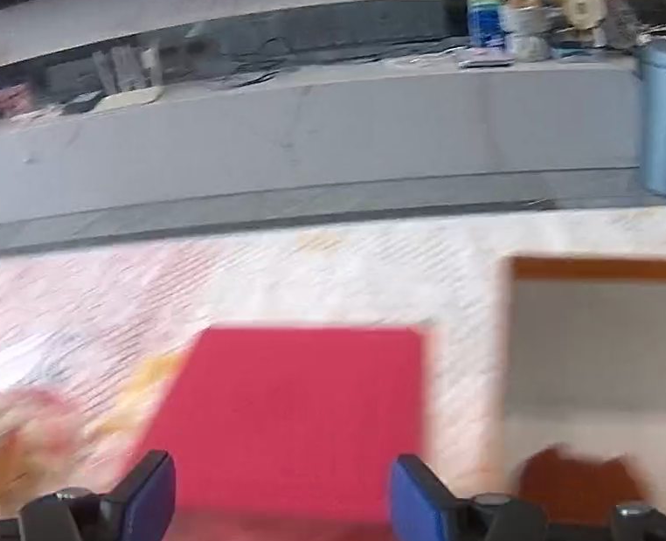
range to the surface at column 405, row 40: 1885 millimeters
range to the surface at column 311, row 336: 304 millimeters
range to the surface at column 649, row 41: 1521 millimeters
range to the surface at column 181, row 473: 238 millimeters
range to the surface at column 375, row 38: 1885 millimeters
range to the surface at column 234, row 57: 1933 millimeters
